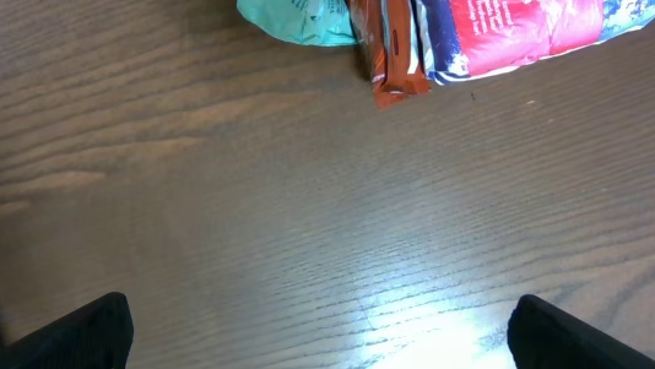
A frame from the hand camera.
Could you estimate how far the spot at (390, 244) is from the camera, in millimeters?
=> approximately 273mm
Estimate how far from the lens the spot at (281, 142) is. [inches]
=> approximately 10.6in
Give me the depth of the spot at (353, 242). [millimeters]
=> approximately 274mm
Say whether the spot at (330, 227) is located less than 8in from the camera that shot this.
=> no
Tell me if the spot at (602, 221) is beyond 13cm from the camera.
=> yes
